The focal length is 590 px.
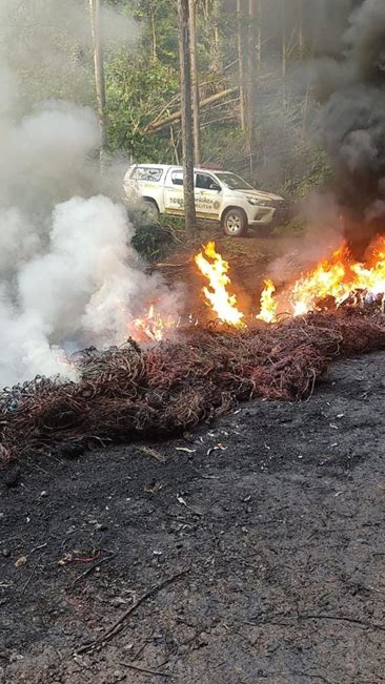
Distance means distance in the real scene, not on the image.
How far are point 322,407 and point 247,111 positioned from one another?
15650mm

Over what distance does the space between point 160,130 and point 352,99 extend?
471 inches

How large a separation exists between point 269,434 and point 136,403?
4.38 ft

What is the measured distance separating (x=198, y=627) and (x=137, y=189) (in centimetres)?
1439

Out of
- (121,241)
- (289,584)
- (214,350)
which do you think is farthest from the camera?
(121,241)

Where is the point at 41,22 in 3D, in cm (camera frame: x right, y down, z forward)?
(-343, -726, 1375)

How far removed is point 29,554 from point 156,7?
24.1 meters

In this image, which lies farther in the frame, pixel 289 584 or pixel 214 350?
pixel 214 350

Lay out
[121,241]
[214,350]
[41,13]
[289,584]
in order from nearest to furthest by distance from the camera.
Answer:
1. [289,584]
2. [214,350]
3. [121,241]
4. [41,13]

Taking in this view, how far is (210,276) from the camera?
33.2 ft

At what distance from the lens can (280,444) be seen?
5.38 m

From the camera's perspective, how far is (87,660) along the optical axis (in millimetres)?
3002

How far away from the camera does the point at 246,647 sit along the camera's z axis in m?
3.03

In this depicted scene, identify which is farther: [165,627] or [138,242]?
[138,242]

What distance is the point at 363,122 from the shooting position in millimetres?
10229

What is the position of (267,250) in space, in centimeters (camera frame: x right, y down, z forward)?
(181, -219, 1419)

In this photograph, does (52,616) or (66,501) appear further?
(66,501)

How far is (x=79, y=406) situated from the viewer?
5659 millimetres

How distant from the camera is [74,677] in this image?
290 centimetres

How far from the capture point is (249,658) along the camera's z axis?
9.71 ft

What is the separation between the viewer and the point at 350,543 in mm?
3858

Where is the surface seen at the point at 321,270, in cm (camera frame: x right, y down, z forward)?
(231, -127, 1055)

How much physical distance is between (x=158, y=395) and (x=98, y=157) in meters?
7.31
